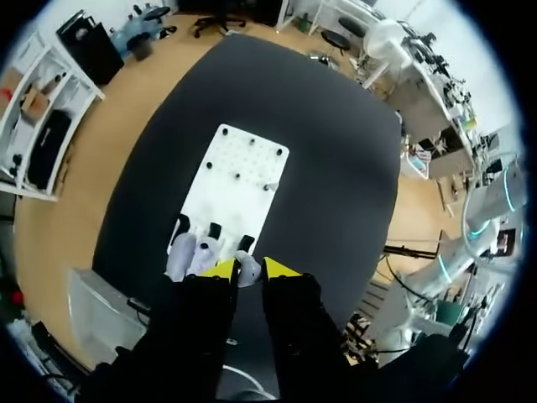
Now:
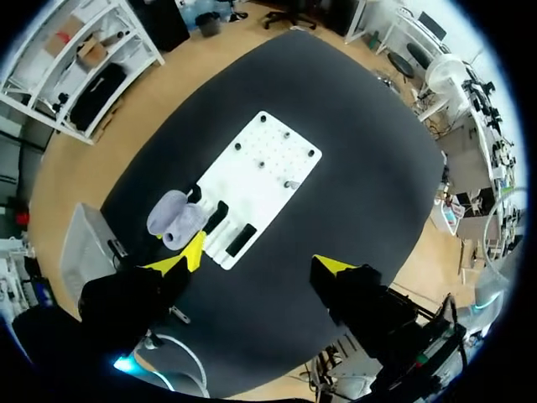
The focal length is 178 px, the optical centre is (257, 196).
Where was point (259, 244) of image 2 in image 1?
[259, 250]
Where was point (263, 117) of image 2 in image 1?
[225, 130]
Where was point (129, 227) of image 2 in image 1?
[129, 275]
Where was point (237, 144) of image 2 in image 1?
[208, 163]
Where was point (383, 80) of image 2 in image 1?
[321, 58]
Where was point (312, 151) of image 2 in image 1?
[280, 150]
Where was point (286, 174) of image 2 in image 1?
[262, 178]
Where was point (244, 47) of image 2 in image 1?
[179, 61]
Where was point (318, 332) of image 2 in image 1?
[338, 306]
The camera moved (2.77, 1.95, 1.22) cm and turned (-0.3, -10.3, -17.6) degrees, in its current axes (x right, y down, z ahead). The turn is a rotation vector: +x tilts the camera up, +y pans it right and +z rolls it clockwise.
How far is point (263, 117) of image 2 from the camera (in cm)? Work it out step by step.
Match in image 1: (225, 130)
Lens distortion: too large to triangulate
Depth ≈ 33.7 cm
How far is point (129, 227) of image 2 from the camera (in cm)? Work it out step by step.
Match in image 1: (129, 275)
Lens distortion: too large to triangulate
Depth ≈ 34.2 cm
